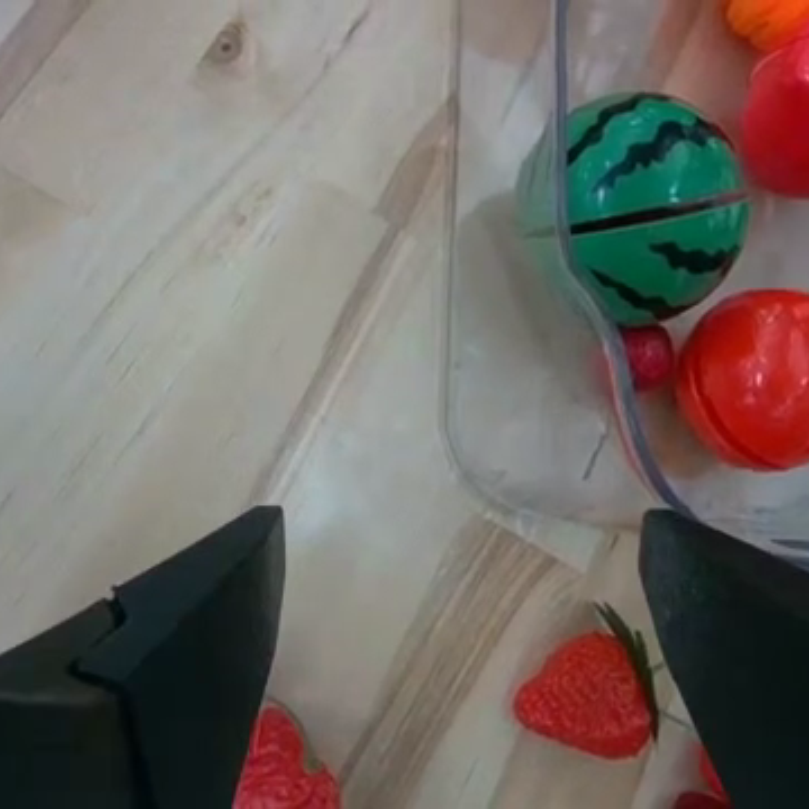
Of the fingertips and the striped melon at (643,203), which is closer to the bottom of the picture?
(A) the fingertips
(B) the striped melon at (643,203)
A

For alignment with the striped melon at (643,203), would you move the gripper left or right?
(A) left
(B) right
B

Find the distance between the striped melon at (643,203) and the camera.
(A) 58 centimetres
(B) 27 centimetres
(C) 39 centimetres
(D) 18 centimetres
D

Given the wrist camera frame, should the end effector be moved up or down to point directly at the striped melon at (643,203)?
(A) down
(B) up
B

